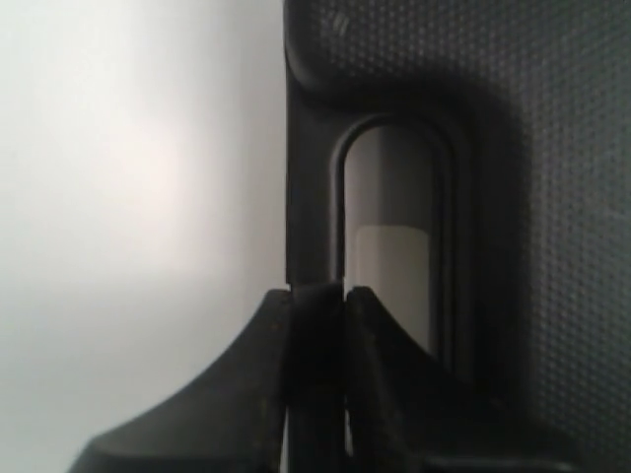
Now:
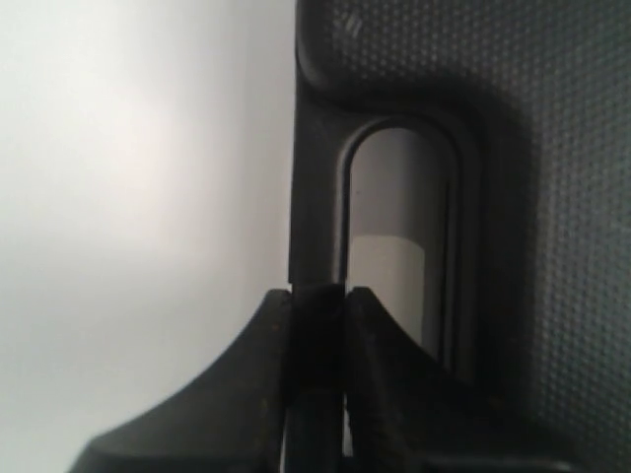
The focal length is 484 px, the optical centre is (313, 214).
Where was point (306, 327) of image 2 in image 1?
moved
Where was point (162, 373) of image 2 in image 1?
out of view
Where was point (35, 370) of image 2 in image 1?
out of view
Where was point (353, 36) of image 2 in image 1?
moved
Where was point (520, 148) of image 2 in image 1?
moved
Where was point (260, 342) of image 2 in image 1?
on the gripper
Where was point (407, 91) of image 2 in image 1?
moved
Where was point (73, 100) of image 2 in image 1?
out of view
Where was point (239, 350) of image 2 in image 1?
on the gripper
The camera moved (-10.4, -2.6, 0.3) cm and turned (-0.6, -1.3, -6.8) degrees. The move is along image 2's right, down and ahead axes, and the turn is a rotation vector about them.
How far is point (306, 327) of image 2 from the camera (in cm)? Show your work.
In image 1: it moved, so can't triangulate
Depth by eye ≈ 11.2 cm
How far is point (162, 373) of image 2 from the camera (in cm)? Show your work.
In image 1: out of view, so can't triangulate
Depth by eye ≈ 17.1 cm
